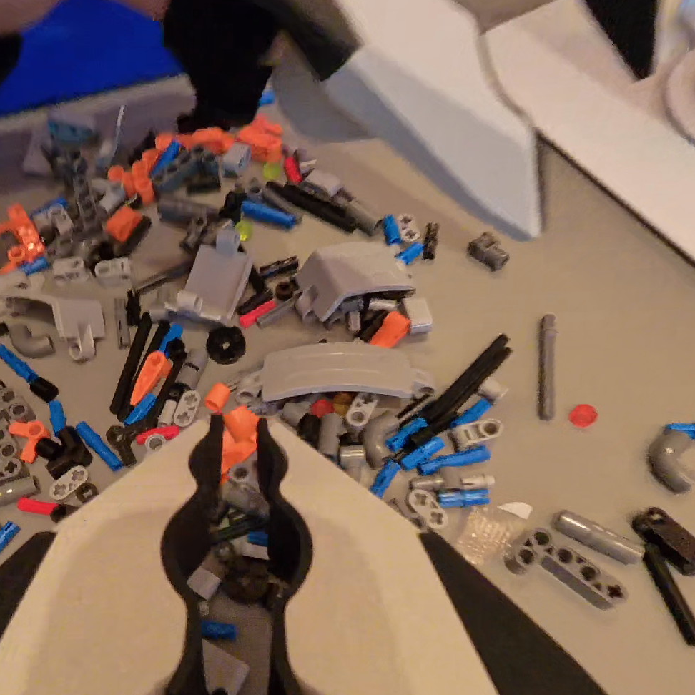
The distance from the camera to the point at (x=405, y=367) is 21.6 centimetres.
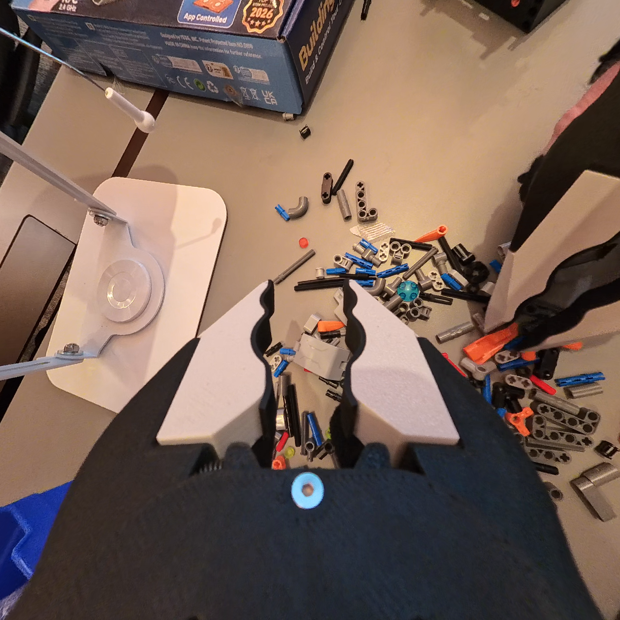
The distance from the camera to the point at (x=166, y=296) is 24.6 centimetres.
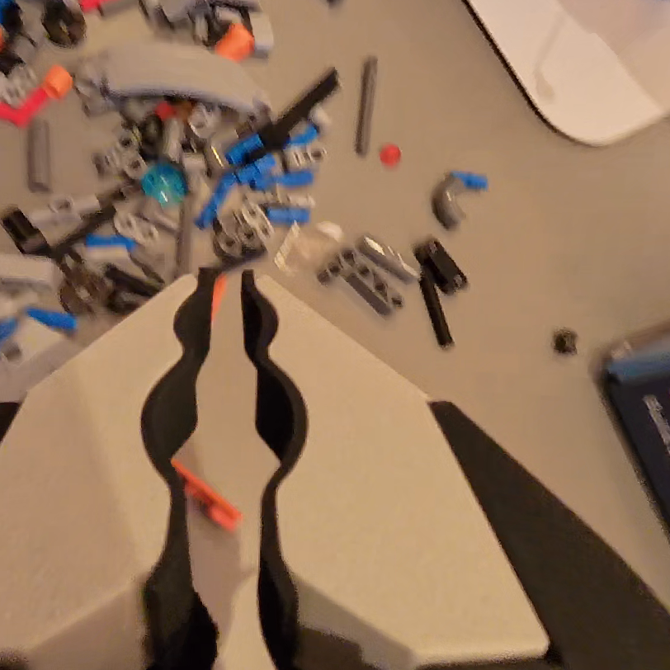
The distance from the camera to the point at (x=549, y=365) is 27.6 centimetres.
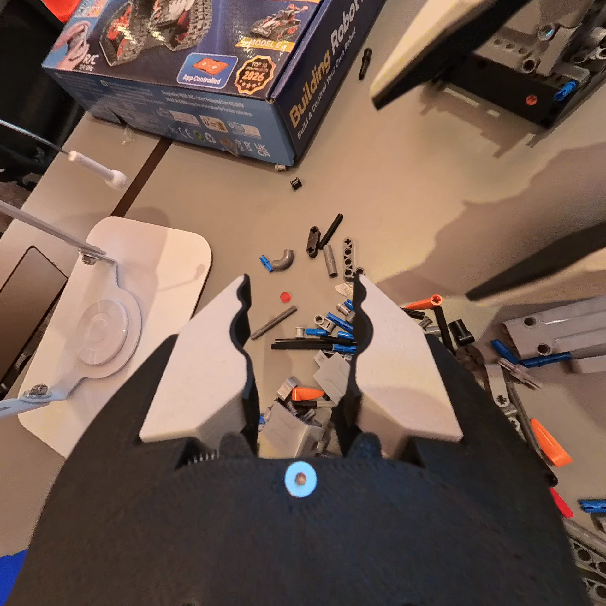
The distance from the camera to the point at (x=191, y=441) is 6.0 centimetres.
